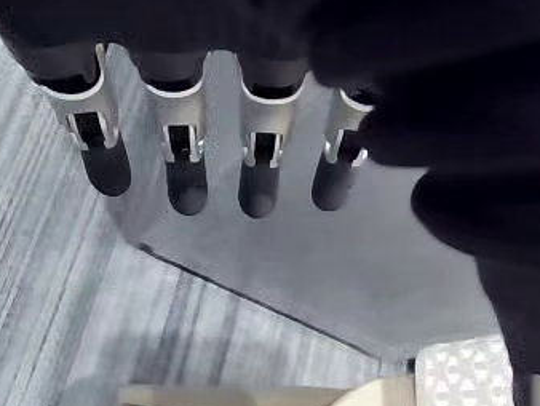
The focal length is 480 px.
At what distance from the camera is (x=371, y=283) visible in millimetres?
665

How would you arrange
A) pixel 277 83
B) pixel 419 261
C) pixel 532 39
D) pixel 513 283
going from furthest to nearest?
pixel 419 261 > pixel 277 83 > pixel 513 283 > pixel 532 39

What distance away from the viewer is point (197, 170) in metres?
0.163

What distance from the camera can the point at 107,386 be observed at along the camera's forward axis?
0.578 meters

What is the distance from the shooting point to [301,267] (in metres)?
0.659

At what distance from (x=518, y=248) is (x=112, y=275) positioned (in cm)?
61.6

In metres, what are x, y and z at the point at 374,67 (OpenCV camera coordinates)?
(0.014, -0.017, 0.065)

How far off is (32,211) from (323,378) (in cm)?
47.7

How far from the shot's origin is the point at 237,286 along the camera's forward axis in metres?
0.707

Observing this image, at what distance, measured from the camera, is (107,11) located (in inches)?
3.15

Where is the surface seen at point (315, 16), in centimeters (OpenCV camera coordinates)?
(0.6, -2.3, 6.5)

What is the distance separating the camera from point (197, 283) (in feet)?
2.229

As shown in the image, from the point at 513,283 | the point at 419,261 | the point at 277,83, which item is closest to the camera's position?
the point at 513,283

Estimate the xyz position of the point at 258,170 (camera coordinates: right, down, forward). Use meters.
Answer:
(-0.004, -0.010, 0.156)

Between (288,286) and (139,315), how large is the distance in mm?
222

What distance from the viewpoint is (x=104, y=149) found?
153 millimetres

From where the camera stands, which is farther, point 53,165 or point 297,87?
point 53,165

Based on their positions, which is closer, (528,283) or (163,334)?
(528,283)

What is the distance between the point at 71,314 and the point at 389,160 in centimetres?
59.2

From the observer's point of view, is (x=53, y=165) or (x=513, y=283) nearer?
(x=513, y=283)

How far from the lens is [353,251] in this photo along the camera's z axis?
0.590 metres

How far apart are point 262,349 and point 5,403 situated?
336 millimetres
